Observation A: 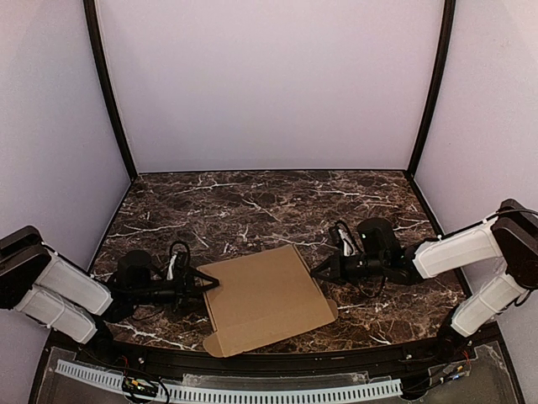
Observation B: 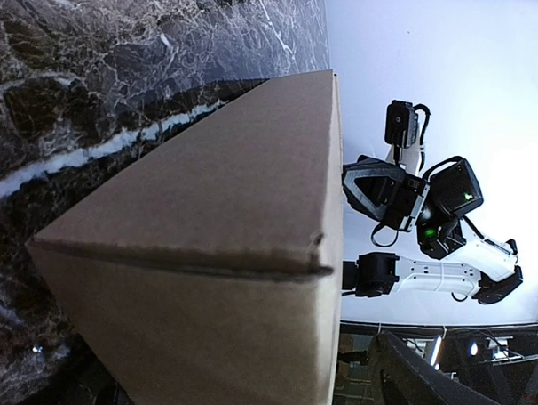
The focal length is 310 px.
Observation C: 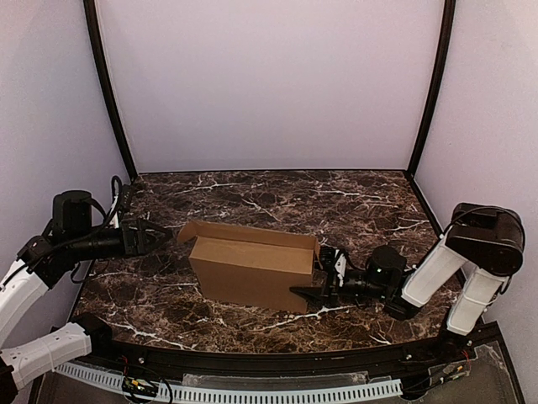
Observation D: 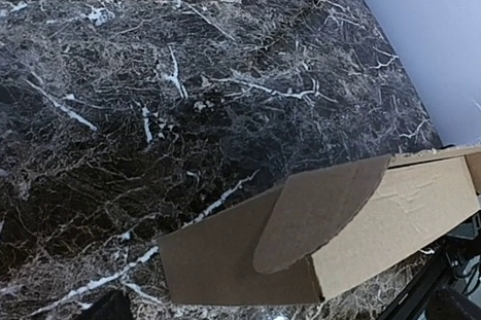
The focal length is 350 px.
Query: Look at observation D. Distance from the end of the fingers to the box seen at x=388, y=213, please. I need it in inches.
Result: About 5.1 in.
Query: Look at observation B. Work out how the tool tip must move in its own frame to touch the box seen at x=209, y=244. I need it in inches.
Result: Left by 0.3 in / up by 2.4 in / back by 0.9 in.
